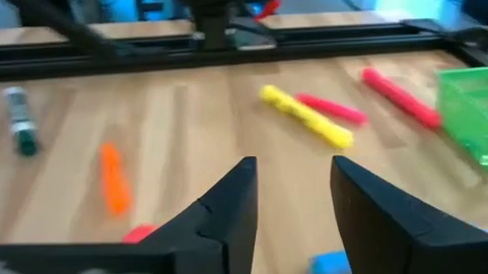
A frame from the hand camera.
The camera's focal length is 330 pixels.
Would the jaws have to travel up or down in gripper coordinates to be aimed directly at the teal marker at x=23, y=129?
down
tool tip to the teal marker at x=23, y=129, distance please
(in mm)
327 millimeters
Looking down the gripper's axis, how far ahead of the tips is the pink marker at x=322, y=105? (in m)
0.266 meters
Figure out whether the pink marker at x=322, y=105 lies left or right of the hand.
right
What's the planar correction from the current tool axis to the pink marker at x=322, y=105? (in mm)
right 50 millimeters / down 65 millimeters
